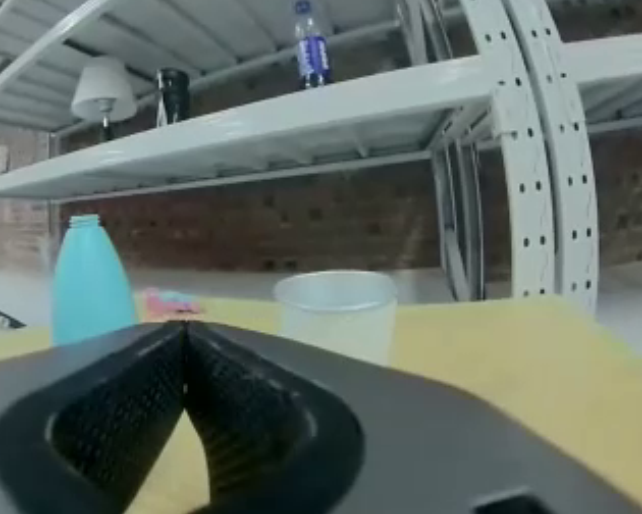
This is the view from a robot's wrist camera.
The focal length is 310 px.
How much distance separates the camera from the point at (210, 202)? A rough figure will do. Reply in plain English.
The point at (210, 202) appears at a camera distance of 1.15 metres.
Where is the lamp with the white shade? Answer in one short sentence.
It is on the white metal shelf, at the left.
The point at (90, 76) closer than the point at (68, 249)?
no
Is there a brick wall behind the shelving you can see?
Yes, there is.
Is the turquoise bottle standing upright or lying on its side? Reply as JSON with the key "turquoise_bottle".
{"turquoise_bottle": "upright"}
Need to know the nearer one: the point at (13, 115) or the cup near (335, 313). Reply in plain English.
Between the point at (13, 115) and the cup near (335, 313), the lens is nearest to the cup near (335, 313).
